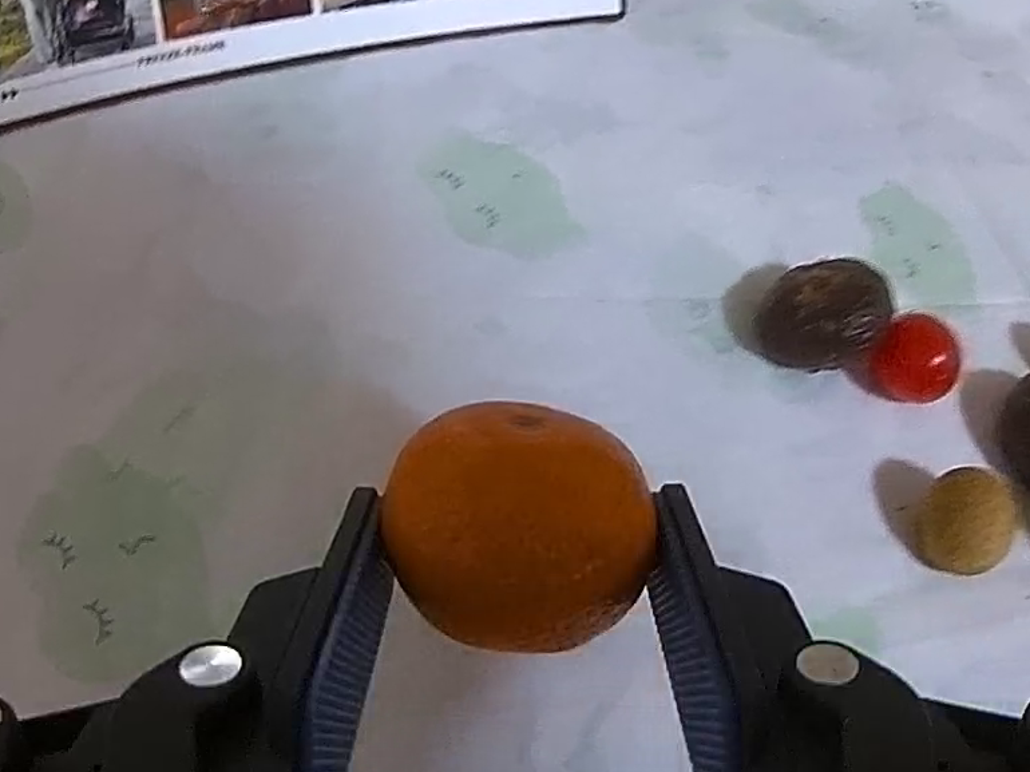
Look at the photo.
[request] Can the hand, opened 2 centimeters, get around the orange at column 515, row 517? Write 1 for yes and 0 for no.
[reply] 0
